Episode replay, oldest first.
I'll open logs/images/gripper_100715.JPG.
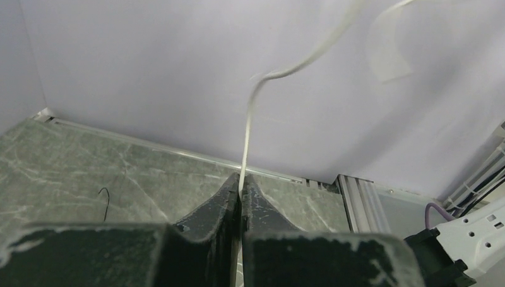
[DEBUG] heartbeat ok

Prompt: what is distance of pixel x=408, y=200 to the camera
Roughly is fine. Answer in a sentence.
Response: The estimated depth of pixel x=408, y=200 from the camera is 66 centimeters.

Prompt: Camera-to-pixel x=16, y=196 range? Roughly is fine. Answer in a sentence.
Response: The picture puts pixel x=16, y=196 at a depth of 43 centimeters.

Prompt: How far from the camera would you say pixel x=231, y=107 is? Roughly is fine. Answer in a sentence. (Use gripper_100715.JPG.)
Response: Pixel x=231, y=107 sits 58 centimeters from the camera.

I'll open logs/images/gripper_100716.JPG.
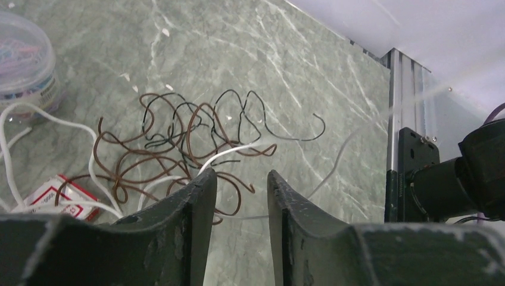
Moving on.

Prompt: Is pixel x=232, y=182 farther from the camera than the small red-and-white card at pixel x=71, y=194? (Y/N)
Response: Y

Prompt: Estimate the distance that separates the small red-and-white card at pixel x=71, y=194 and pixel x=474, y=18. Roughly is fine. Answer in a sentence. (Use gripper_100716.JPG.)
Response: The Euclidean distance from the small red-and-white card at pixel x=71, y=194 to pixel x=474, y=18 measures 58 centimeters.

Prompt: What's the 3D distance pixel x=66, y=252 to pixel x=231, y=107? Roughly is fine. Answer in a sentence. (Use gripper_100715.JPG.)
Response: The distance separating pixel x=66, y=252 and pixel x=231, y=107 is roughly 56 centimeters.

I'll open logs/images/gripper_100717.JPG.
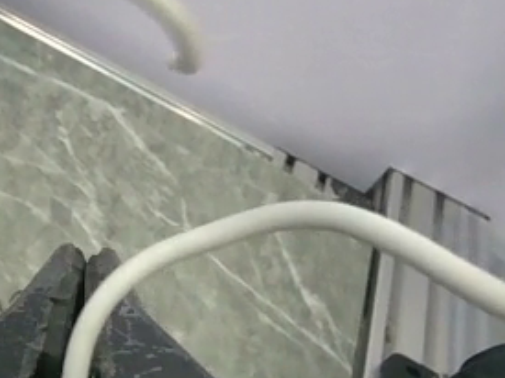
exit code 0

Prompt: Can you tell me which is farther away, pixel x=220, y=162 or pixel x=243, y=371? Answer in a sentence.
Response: Between pixel x=220, y=162 and pixel x=243, y=371, the object deeper in the scene is pixel x=220, y=162.

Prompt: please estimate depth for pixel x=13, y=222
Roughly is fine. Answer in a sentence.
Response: In camera coordinates, pixel x=13, y=222 has a depth of 47 centimeters.

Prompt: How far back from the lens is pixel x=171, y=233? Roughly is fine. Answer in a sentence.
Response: Seen from the camera, pixel x=171, y=233 lies at a depth of 52 centimeters.

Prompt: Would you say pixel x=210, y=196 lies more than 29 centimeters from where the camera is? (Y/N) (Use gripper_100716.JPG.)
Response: N

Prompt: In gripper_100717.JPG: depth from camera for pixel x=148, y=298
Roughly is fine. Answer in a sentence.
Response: The estimated depth of pixel x=148, y=298 from the camera is 48 centimeters.

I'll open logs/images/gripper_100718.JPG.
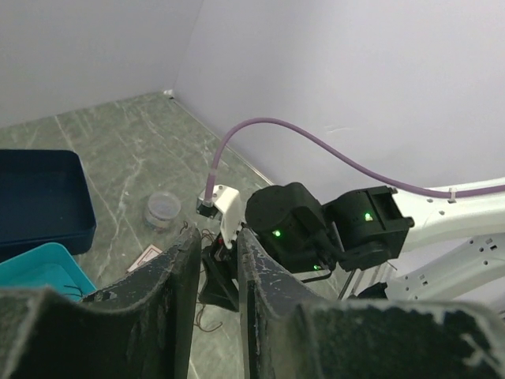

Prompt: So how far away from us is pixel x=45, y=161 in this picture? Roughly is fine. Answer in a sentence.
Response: The distance from the camera to pixel x=45, y=161 is 58 centimeters.

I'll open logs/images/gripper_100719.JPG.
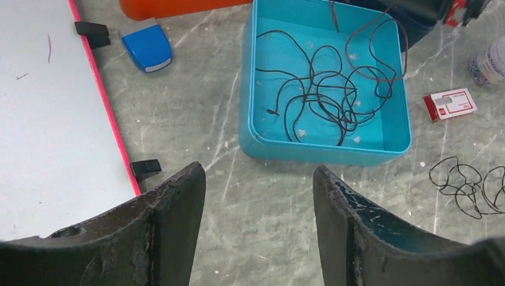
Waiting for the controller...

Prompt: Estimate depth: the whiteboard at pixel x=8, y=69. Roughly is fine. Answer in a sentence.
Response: From the look of it, the whiteboard at pixel x=8, y=69 is 28 centimeters from the camera.

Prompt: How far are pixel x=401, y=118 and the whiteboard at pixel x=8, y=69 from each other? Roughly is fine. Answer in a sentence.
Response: The 3D distance between pixel x=401, y=118 and the whiteboard at pixel x=8, y=69 comes to 38 centimeters.

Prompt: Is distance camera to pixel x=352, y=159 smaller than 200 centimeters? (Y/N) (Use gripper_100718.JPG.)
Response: Y

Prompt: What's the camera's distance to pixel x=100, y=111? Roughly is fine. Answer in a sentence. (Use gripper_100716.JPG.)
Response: The depth at pixel x=100, y=111 is 22 centimeters.

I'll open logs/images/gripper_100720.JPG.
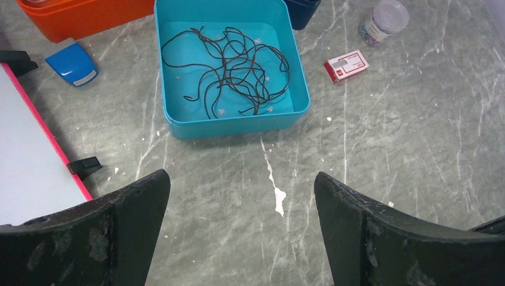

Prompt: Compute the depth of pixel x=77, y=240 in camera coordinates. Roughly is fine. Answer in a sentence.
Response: From the viewpoint of this photo, pixel x=77, y=240 is 7 centimeters away.

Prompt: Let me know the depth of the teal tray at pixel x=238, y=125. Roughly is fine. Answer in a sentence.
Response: The distance from the camera to the teal tray at pixel x=238, y=125 is 33 centimeters.

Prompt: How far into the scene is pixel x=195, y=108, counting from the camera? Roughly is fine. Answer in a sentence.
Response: The z-distance from the camera to pixel x=195, y=108 is 35 centimeters.

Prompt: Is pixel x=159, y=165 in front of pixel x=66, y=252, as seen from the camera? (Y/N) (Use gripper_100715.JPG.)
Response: N

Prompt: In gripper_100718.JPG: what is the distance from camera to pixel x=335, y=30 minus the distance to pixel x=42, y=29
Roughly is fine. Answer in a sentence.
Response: Subtracting the depth of pixel x=42, y=29 from that of pixel x=335, y=30 gives 16 centimeters.

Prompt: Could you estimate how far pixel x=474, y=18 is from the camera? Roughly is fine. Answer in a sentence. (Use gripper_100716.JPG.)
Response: Along the camera's viewing axis, pixel x=474, y=18 is 40 centimeters out.

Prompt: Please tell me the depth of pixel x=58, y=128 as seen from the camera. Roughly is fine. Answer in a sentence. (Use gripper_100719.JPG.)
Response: The distance from the camera to pixel x=58, y=128 is 29 centimeters.

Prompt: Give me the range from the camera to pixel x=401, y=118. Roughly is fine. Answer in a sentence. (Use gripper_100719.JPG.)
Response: Pixel x=401, y=118 has a depth from the camera of 39 centimeters.

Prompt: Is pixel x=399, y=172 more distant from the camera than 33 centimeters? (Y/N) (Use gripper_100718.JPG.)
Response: Y

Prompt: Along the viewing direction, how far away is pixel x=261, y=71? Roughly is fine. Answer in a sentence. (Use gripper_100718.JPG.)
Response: Looking through the camera, pixel x=261, y=71 is about 85 centimeters away.

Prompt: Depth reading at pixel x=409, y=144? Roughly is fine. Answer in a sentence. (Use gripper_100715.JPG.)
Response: Pixel x=409, y=144 appears at a camera distance of 61 centimeters.

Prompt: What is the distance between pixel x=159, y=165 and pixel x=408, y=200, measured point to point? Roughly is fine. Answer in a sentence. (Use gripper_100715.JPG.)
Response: The direct distance between pixel x=159, y=165 and pixel x=408, y=200 works out to 59 centimeters.

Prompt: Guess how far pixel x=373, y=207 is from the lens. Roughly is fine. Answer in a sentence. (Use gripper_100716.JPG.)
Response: The depth of pixel x=373, y=207 is 30 centimeters.

